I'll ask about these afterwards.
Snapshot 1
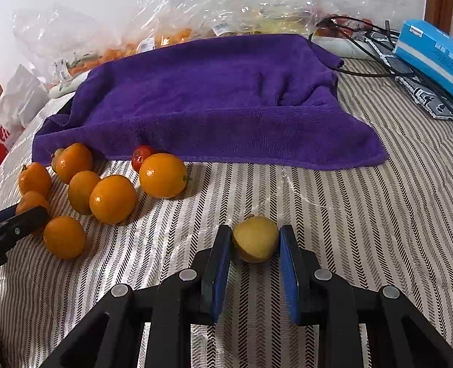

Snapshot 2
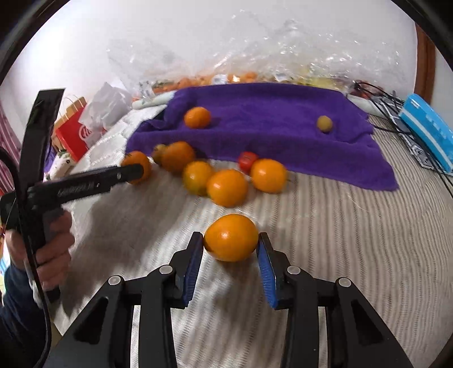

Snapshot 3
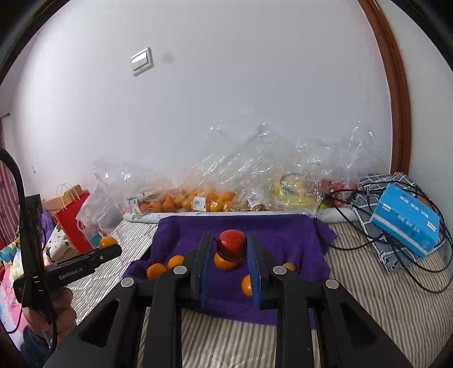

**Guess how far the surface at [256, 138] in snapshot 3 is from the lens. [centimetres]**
Close to 45.8 cm.

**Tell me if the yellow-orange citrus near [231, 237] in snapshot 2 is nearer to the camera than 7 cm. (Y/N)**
N

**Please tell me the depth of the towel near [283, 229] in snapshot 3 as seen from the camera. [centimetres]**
Maybe 33.9 cm.

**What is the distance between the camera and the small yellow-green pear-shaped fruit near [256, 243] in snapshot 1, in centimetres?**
Roughly 10.8 cm.

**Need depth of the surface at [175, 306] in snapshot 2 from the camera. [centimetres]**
It's about 6.4 cm away.

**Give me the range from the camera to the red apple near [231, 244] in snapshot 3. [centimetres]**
It's roughly 11.2 cm from the lens.

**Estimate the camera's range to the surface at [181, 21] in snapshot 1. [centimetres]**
Around 35.1 cm.

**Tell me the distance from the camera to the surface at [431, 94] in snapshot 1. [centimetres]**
16.5 cm.

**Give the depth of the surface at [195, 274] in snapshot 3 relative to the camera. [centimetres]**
Approximately 7.4 cm.

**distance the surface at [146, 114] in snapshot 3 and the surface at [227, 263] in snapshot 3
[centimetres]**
Straight line: 51.8 cm.

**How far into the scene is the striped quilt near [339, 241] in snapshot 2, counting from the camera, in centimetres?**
Roughly 12.3 cm.

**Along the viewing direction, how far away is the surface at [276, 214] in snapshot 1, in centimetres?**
About 13.6 cm.

